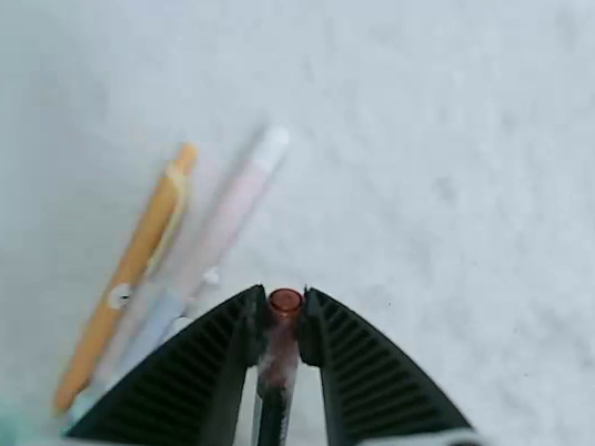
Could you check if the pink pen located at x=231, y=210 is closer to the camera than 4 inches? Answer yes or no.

no

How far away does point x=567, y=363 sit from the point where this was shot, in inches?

7.9 inches

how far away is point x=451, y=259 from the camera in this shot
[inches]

8.0 inches

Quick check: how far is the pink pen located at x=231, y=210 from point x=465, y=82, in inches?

4.2 inches

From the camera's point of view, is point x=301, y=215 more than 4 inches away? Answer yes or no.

yes

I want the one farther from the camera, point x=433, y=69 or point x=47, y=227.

point x=47, y=227

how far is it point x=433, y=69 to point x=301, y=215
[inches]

3.1 inches

